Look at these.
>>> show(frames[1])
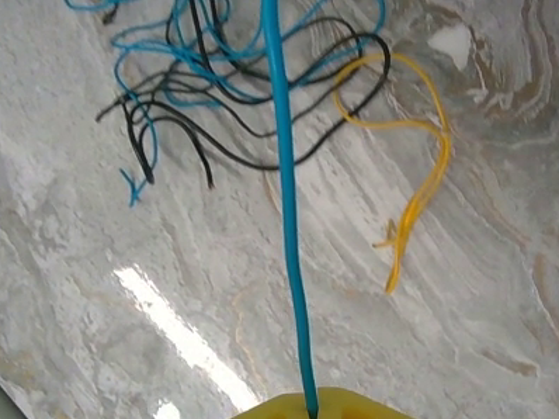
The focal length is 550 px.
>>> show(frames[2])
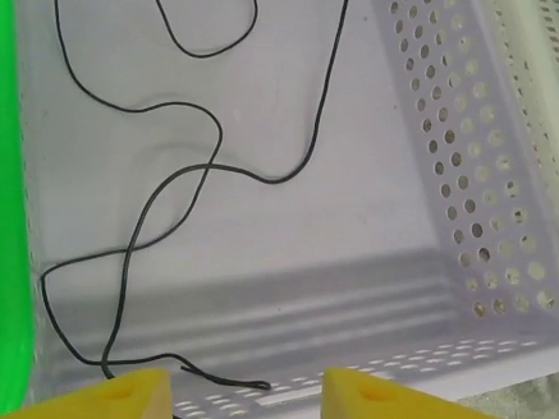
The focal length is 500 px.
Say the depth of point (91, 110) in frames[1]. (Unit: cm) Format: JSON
{"value_cm": 30.4}
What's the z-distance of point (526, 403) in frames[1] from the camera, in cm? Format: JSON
{"value_cm": 23.4}
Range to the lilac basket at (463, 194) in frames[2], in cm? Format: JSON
{"value_cm": 30.5}
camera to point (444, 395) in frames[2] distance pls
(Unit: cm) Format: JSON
{"value_cm": 21.2}
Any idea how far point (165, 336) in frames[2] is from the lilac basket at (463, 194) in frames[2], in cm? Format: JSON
{"value_cm": 19.0}
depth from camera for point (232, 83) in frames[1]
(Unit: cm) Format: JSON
{"value_cm": 28.3}
